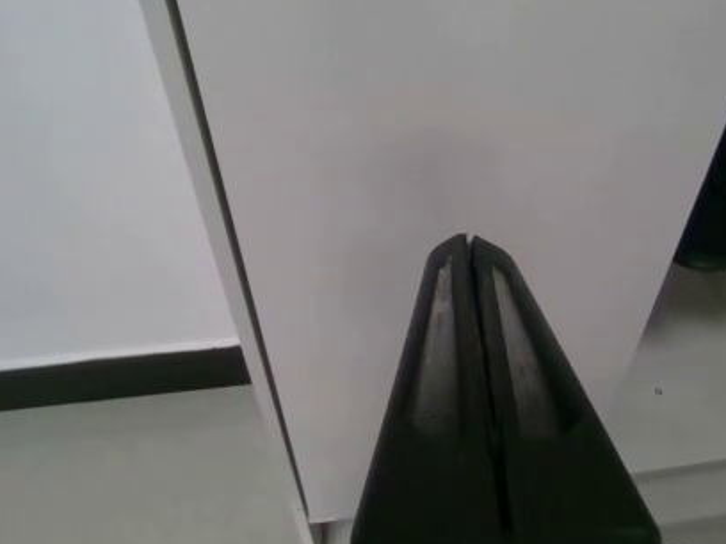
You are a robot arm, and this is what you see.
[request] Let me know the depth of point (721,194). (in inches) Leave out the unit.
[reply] 19.6
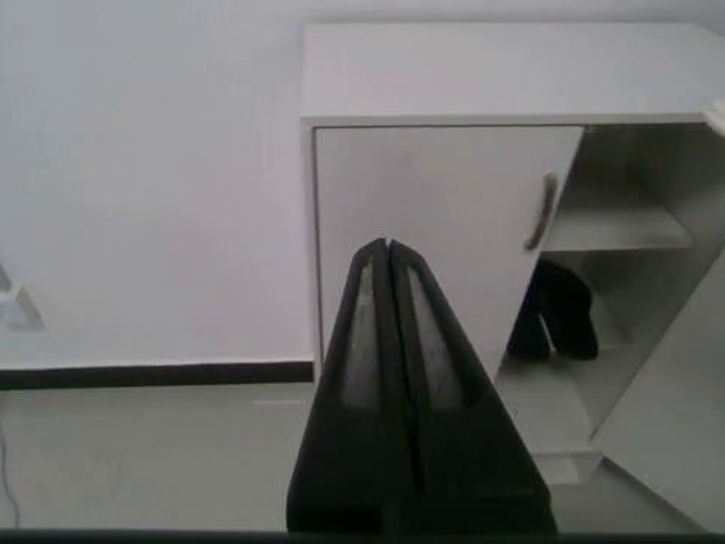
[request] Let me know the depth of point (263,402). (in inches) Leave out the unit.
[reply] 48.2
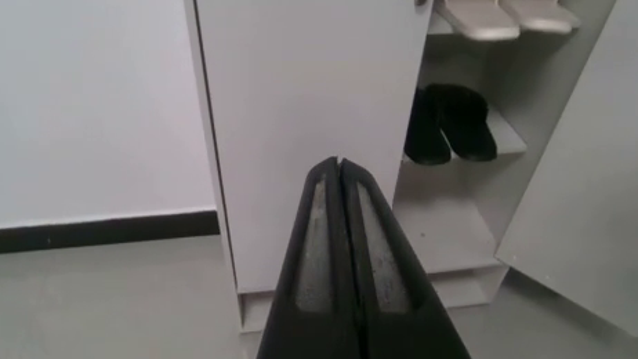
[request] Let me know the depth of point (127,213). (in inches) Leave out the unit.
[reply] 42.5
